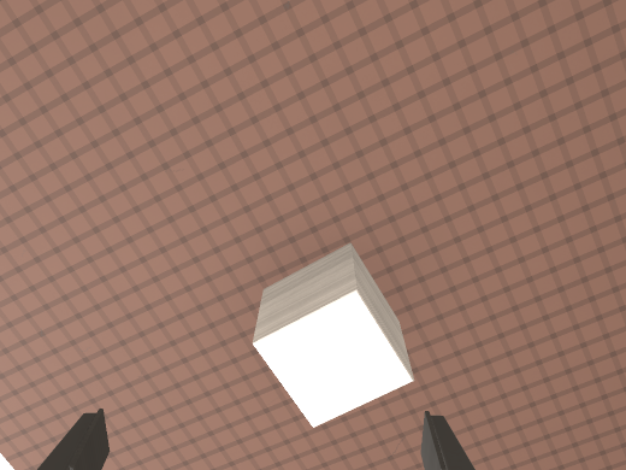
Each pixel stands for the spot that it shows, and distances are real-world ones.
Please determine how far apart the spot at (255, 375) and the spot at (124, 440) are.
7.7 cm.
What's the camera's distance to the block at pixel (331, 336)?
20.4 cm.
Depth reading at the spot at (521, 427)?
27.1 cm.
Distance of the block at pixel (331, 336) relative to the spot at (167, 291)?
8.4 cm.
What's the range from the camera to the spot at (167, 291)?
24.7 cm.
